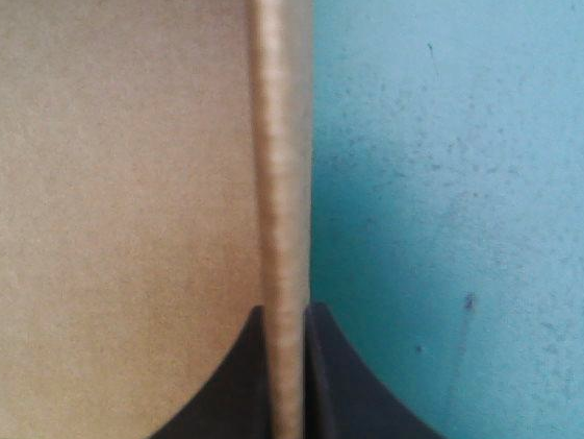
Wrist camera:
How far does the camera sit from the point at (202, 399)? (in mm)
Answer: I'd estimate 81 millimeters.
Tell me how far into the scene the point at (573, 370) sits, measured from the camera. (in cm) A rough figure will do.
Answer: That's 27 centimeters.
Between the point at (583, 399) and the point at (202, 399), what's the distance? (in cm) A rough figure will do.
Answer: ~26 centimeters
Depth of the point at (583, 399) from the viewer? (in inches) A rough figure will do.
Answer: 11 inches.
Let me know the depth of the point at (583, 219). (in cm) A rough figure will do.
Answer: That's 28 centimeters.
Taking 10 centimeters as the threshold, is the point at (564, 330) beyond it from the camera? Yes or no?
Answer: Yes.
